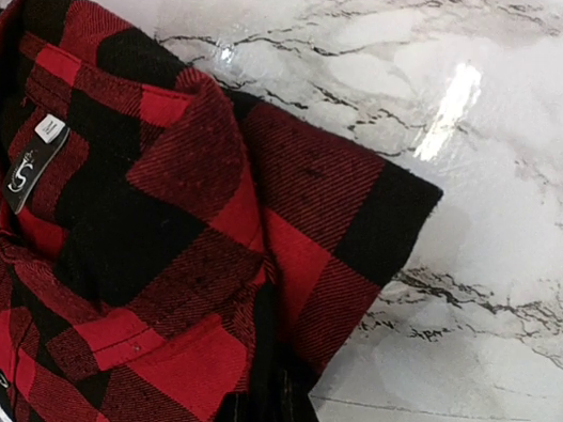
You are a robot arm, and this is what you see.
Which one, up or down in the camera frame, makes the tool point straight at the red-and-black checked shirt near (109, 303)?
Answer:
up
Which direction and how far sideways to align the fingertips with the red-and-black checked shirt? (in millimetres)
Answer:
43 to the left
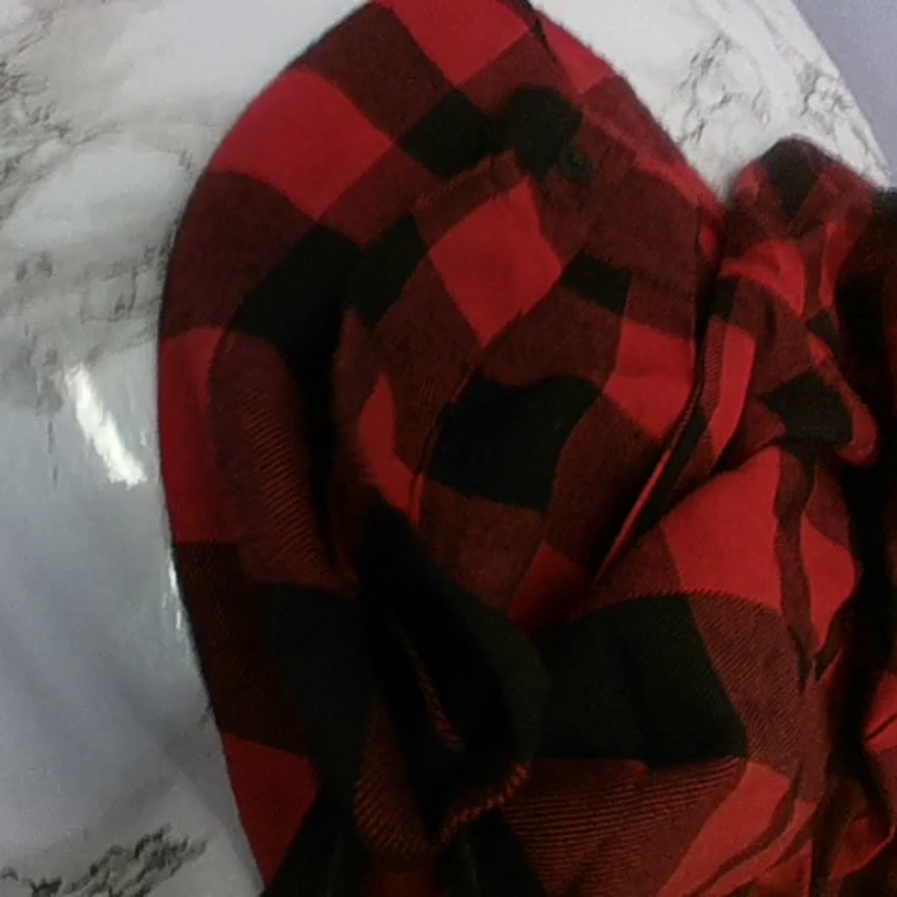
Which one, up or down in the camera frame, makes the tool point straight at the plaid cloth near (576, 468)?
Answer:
up
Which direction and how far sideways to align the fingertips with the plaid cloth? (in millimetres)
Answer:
38 to the right
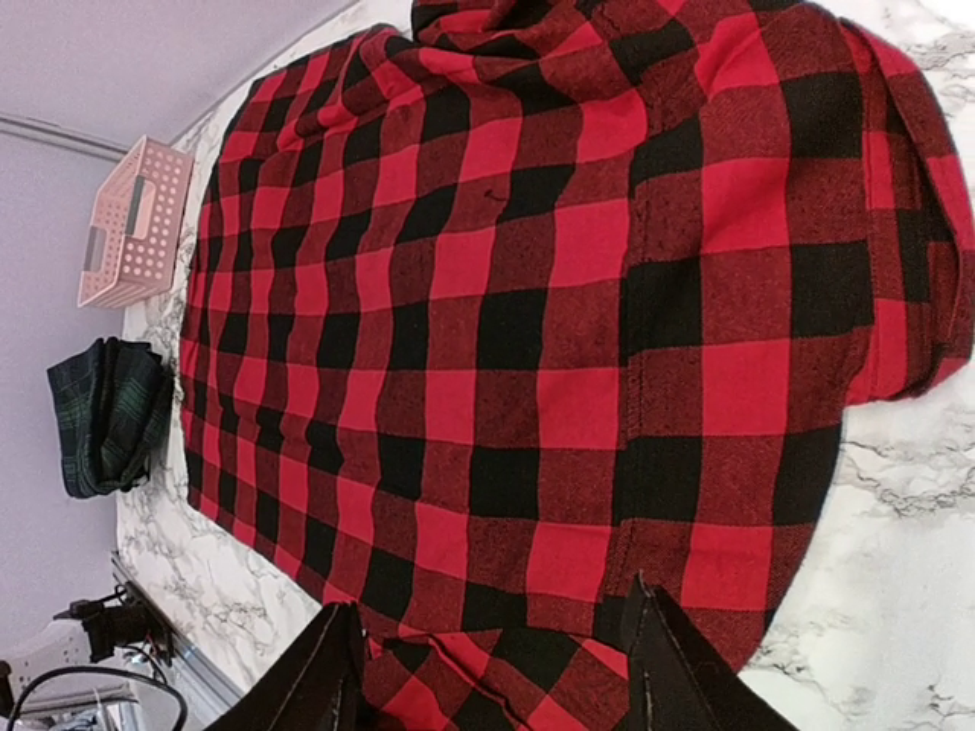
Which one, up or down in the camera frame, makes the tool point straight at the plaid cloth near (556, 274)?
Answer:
up
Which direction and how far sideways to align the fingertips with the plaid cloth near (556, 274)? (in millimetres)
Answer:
39 to the right
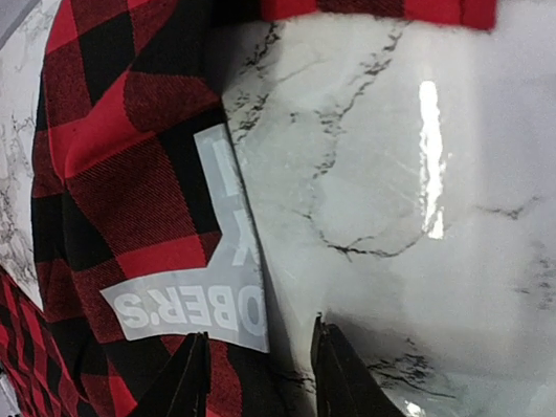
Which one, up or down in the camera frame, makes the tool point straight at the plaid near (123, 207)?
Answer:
up
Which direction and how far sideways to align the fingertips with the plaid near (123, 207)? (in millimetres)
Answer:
49 to the left
